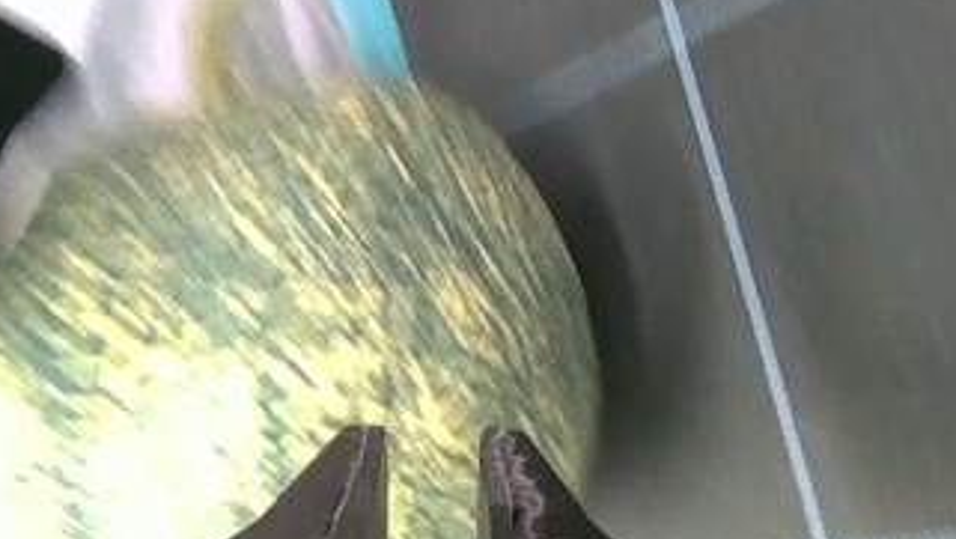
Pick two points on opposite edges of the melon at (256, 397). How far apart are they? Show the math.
Real span ≈ 10.7 cm
Opposite edges: (5, 495), (577, 273)
Span in the image = √((577 − 5)² + (495 − 273)²) = 614 px
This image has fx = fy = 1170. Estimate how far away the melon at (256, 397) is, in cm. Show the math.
Depth = focal length × real span ÷ span in the image = 1170 × 10.7 ÷ 614 = 20.4 cm
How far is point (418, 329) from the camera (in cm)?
19.0
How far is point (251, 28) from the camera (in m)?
0.325
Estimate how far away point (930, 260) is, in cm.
20.7
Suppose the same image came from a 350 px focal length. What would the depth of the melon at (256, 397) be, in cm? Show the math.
Depth = focal length × real span ÷ span in the image = 350 × 10.7 ÷ 614 = 6.1 cm
